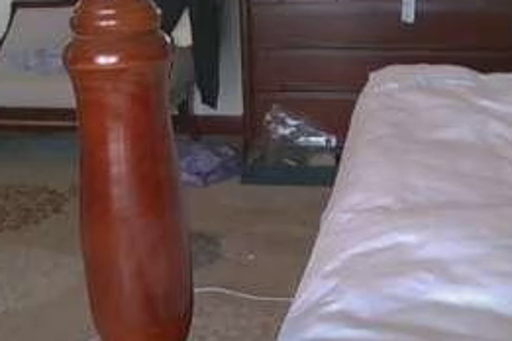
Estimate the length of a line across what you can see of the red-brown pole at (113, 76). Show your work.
Actual span: about 7.5 cm
Edges: (73, 80), (167, 71)
Apparent span = sqrt((167 - 73)^2 + (80 - 71)^2) = 94 px
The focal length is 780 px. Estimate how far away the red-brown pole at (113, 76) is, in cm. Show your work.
Depth = focal length * actual span / apparent span = 780 * 7.5 / 94 = 62.2 cm
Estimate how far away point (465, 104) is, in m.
1.366
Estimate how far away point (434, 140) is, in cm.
115.6
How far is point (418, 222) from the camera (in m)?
0.799
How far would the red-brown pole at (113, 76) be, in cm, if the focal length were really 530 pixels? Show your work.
Depth = focal length * actual span / apparent span = 530 * 7.5 / 94 = 42.3 cm
